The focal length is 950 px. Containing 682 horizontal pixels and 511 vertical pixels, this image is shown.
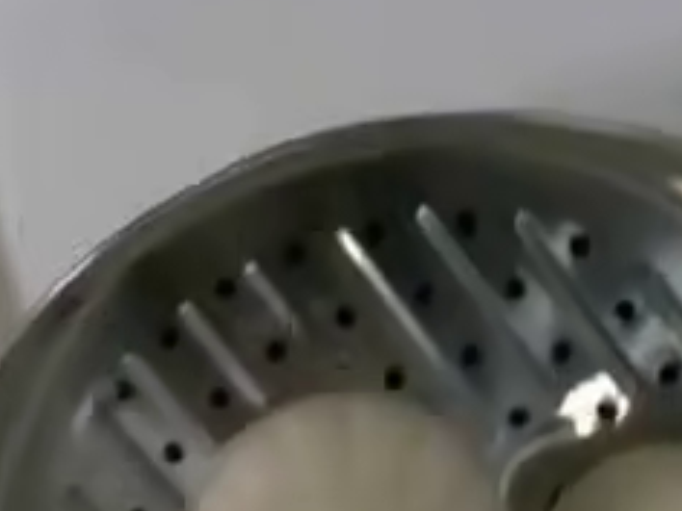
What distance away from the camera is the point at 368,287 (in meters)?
0.289

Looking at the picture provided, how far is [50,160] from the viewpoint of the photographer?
16.56 inches

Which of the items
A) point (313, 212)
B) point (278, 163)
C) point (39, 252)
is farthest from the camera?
point (39, 252)

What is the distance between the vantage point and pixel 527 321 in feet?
0.959

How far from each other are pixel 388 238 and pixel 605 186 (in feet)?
0.216

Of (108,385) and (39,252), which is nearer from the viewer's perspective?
(108,385)

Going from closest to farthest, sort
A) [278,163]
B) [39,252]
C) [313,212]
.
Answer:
[278,163] → [313,212] → [39,252]

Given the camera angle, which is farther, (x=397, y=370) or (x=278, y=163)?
(x=397, y=370)

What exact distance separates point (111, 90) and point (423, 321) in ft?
0.663

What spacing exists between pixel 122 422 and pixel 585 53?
0.266 metres

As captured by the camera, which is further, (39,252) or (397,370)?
(39,252)

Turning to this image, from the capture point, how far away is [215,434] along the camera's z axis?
291 millimetres

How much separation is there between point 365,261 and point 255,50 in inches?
6.61

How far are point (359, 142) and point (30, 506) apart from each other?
16.2 cm

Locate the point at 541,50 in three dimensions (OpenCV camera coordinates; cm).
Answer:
(8.8, -8.9, 43.1)

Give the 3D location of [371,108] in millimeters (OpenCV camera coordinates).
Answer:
(13, -64, 428)

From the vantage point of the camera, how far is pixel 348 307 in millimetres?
289

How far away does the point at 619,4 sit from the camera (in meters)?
0.431

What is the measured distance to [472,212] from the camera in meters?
0.288

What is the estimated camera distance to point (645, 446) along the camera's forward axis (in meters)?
0.295

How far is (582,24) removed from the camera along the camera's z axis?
1.412ft

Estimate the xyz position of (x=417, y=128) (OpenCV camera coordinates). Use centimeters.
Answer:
(1.7, -2.8, 21.6)

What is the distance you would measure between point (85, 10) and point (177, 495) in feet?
0.743
